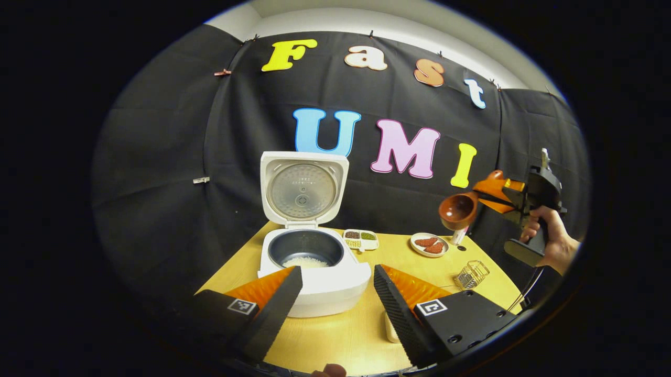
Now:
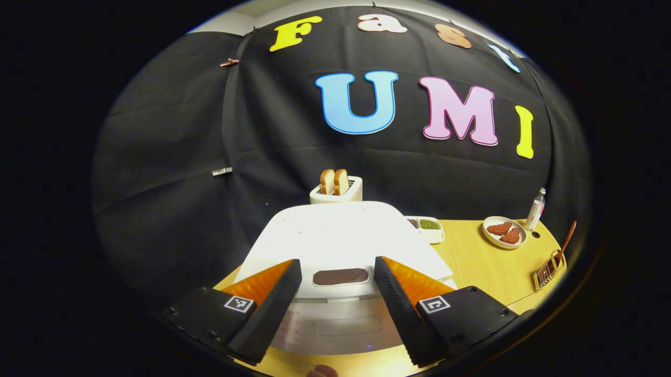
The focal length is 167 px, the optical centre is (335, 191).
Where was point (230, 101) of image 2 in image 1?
[216, 114]
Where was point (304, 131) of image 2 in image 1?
hidden
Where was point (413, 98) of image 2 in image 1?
[369, 137]
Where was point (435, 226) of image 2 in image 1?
[372, 238]
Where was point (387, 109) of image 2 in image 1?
[345, 146]
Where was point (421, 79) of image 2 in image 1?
[379, 121]
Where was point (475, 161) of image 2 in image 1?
[410, 189]
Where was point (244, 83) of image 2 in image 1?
[231, 97]
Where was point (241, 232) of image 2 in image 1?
[215, 236]
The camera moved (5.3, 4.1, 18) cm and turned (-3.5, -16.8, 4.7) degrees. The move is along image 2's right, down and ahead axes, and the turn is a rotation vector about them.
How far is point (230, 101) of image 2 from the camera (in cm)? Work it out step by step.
In image 1: (216, 114)
Lens distortion: too large to triangulate
Depth ≈ 60.7 cm
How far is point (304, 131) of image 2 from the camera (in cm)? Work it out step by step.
In image 1: hidden, so can't triangulate
Depth ≈ 64.9 cm
